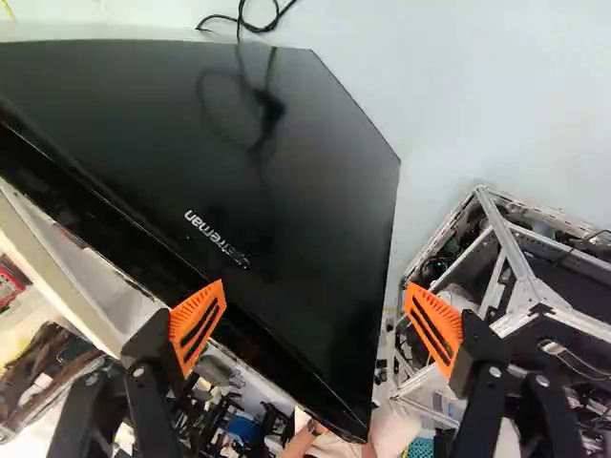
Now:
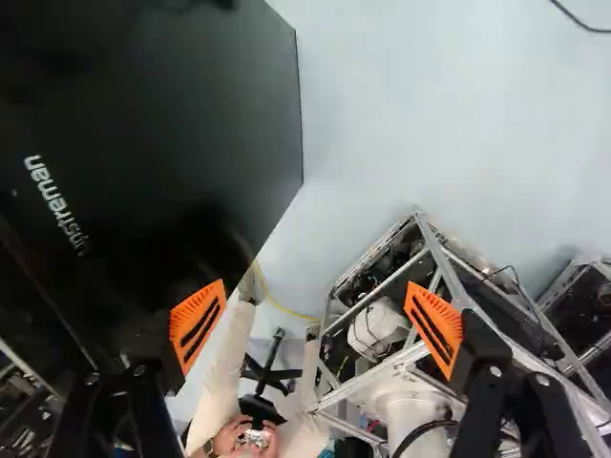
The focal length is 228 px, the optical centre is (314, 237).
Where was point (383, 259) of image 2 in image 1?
[451, 242]
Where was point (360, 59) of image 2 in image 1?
[379, 52]
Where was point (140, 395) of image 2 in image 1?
on the gripper
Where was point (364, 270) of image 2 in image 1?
[431, 257]
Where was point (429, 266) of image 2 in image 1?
[494, 247]
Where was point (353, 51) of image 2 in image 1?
[371, 47]
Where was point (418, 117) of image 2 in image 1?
[458, 86]
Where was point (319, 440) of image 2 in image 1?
[411, 426]
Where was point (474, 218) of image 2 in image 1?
[558, 177]
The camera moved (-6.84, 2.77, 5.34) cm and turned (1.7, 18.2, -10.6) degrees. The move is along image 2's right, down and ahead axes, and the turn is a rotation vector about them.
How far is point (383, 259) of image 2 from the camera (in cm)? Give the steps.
Same point in image 1: (451, 242)
Lens distortion: small
Without the rotation = (451, 242) rotated by (-1.7, -18.2, 10.6) degrees = (363, 264)
Parallax in x = 363 - 383 = -20 px
Pixels from centre = 363 - 314 = 49 px
Depth = (focal length * move right - pixels from centre * move ahead) / parallax = (228 * (-6.84) - 49 * 5.34) / (-20) = (-1559.52 - 261.66) / (-20) = -1821.18 / (-20) = 91.1 cm
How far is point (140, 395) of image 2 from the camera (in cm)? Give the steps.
Same point in image 1: it moves with the camera, so can't triangulate
Depth by eye: about 9.3 cm
